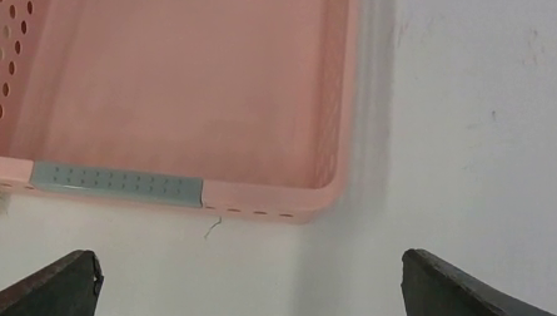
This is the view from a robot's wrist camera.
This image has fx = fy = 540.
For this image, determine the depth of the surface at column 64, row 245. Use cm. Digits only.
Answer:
31
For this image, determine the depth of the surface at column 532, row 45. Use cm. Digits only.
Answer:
38
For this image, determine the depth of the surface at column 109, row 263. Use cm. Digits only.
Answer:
31
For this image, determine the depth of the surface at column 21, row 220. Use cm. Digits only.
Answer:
32
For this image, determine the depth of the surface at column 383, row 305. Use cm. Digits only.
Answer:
31
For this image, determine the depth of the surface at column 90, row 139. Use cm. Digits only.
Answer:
34
